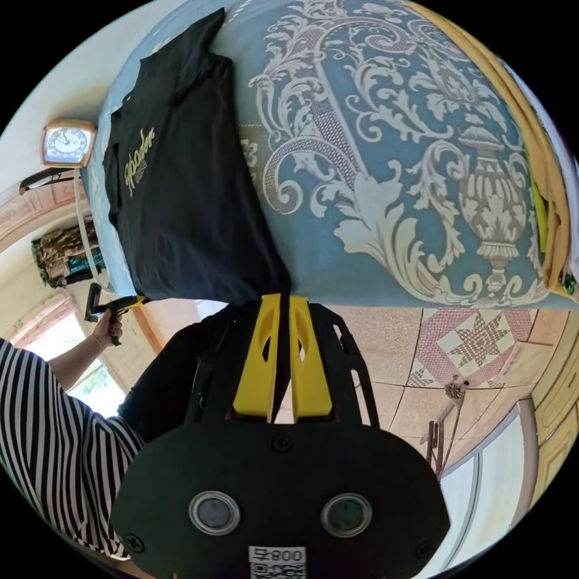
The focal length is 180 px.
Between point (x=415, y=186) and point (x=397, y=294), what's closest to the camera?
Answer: Point (x=415, y=186).
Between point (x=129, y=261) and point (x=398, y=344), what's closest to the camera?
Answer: Point (x=129, y=261).
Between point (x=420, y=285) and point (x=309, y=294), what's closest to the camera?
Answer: Point (x=420, y=285).
